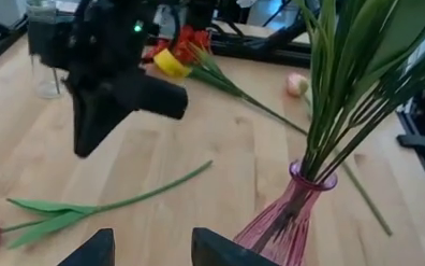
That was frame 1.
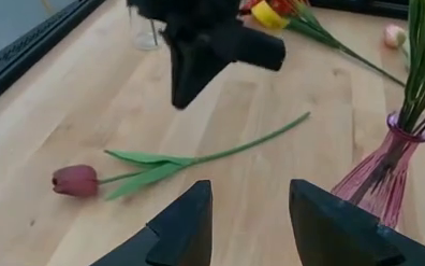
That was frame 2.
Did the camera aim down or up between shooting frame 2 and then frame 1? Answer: Up.
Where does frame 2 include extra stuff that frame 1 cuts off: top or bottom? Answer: Bottom.
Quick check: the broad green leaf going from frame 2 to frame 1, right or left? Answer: Left.
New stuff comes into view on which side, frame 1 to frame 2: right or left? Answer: Left.
